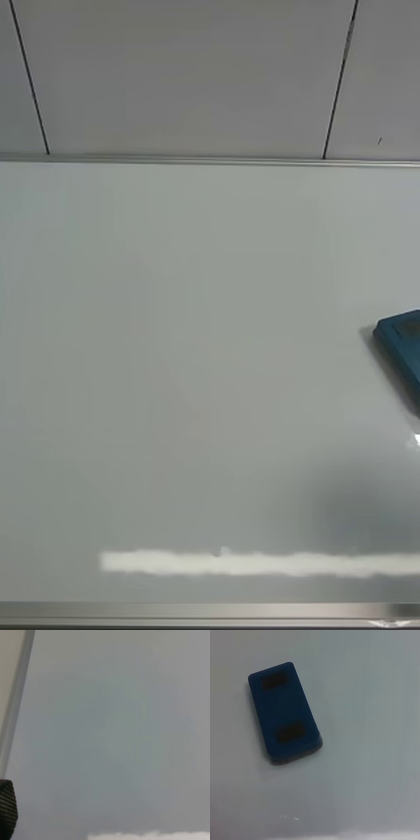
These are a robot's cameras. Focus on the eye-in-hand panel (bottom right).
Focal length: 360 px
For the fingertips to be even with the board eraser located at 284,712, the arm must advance 0.26 m.
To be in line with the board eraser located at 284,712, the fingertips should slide 0.07 m to the left.
